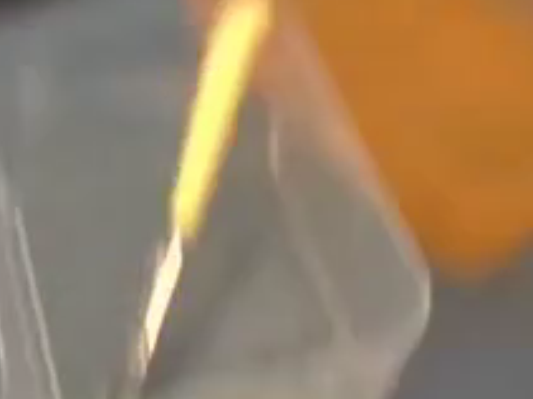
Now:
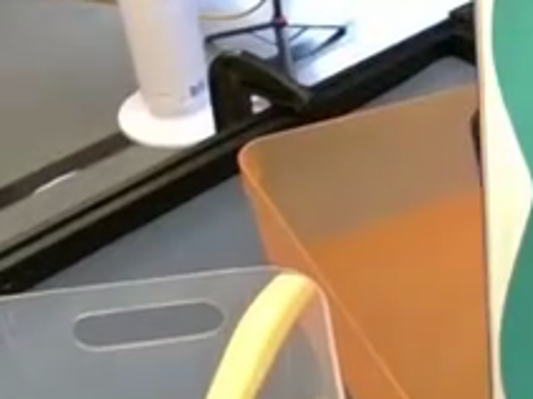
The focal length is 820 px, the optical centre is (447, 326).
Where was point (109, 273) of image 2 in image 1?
[29, 28]
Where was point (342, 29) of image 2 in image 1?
out of view
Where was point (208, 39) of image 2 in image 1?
out of view
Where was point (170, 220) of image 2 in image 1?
out of view
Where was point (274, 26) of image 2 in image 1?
out of view
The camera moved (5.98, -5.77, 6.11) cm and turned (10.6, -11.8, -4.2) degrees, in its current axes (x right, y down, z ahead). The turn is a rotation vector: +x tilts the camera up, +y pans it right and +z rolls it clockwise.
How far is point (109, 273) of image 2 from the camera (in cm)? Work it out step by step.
Match in image 1: (29, 28)
Lens distortion: small
Without the rotation = (29, 28) rotated by (-10.6, 11.8, 4.2) degrees = (253, 186)
Disparity in x = 253 - 109 = 144 px
Pixels from centre = 253 - 447 = -194 px
Depth = (focal length * move right - pixels from centre * move ahead) / disparity = (820 * 5.98 - (-194) * 6.11) / 144 = (4903.6 - (-1185.34)) / 144 = 6088.94 / 144 = 42.3 cm
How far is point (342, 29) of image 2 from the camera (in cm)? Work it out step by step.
Match in image 1: out of view, so can't triangulate
Depth by eye ≈ 240.2 cm
